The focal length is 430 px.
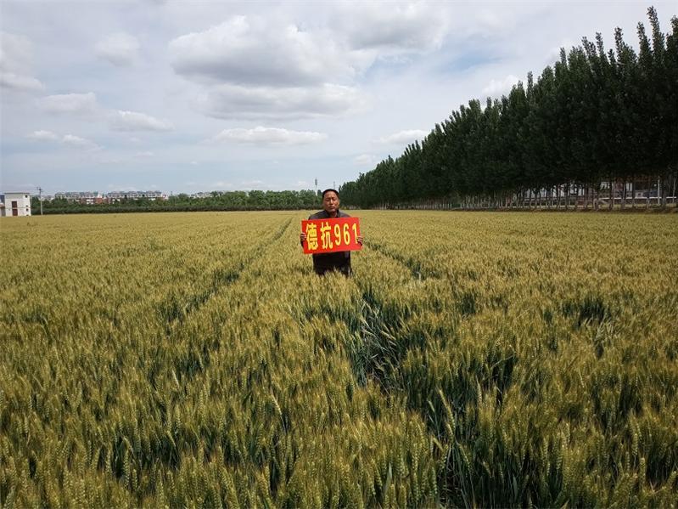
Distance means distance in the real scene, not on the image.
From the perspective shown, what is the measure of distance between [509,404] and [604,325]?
238 cm

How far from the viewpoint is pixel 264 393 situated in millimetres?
2258

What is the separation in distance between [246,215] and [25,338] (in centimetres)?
7140

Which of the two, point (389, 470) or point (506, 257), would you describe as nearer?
point (389, 470)

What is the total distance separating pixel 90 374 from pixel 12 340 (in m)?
1.29

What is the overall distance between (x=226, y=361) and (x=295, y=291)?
2723 millimetres

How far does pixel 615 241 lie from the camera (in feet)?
40.1

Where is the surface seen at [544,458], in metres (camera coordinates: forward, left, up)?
(1.66, -0.79, -0.78)

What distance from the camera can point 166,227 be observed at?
3261 centimetres

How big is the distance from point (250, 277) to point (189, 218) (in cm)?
5376

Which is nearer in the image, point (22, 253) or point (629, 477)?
point (629, 477)

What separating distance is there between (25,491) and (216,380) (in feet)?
3.77

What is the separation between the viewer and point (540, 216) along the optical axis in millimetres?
34330

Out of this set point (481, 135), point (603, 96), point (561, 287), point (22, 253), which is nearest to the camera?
point (561, 287)

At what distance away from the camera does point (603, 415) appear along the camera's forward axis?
2227 mm

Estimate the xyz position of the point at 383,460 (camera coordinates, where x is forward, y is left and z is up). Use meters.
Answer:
(1.62, -0.17, -0.77)

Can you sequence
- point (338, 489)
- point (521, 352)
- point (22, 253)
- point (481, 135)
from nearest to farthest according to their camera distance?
point (338, 489)
point (521, 352)
point (22, 253)
point (481, 135)

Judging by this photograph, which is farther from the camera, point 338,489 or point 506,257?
point 506,257

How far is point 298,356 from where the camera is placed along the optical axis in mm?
2904

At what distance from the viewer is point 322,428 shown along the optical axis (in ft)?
6.30

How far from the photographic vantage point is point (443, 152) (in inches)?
2620

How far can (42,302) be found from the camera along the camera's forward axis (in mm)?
5065

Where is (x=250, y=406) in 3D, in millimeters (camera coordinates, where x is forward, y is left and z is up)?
(2186, 448, -770)
